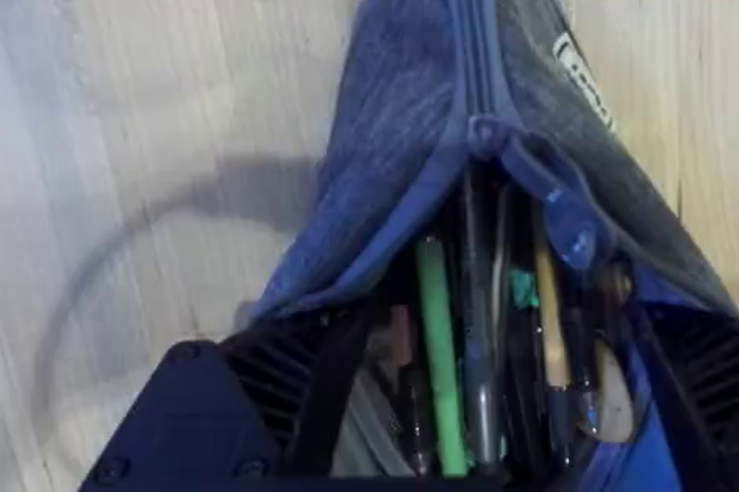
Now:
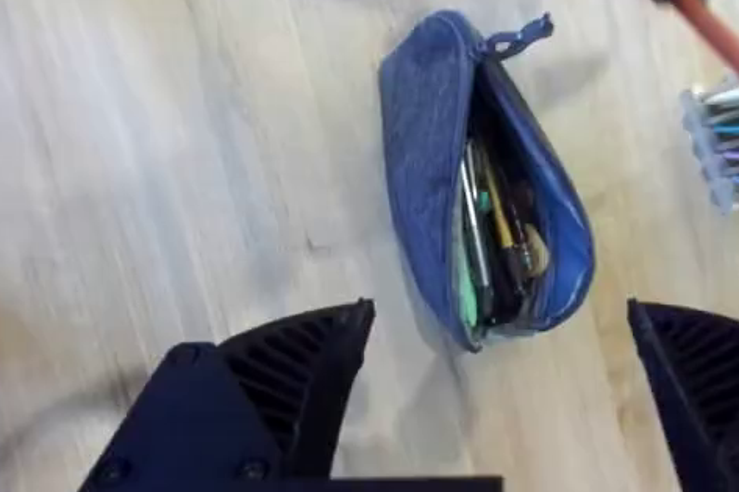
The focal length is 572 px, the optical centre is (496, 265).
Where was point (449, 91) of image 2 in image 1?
[444, 108]
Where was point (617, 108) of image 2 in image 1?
out of view
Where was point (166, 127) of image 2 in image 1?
out of view
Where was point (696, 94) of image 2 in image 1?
out of view
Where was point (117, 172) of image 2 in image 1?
out of view
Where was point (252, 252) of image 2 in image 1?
[89, 336]
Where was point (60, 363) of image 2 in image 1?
out of view
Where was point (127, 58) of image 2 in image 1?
out of view
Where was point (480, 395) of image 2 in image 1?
out of view
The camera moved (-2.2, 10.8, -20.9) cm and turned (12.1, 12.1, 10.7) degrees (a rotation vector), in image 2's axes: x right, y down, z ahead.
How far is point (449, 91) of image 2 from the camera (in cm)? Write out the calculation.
Match in image 1: (444, 108)
Lens distortion: small
Corrected for the turn = (444, 108) rotated by (-12.1, -12.1, -10.7) degrees = (304, 252)
Parallax in y = 252 - 91 = 161 px
Pixels from centre = 252 - 265 = -13 px
Depth = (focal length · move down - pixels from centre · move ahead) / parallax = (572 · 10.8 - (-13) · (-20.9)) / 161 = (6177.6 - 271.7) / 161 = 5905.9 / 161 = 36.7 cm
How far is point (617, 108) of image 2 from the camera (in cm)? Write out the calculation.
Match in image 1: out of view, so can't triangulate
Depth by eye ≈ 51.7 cm
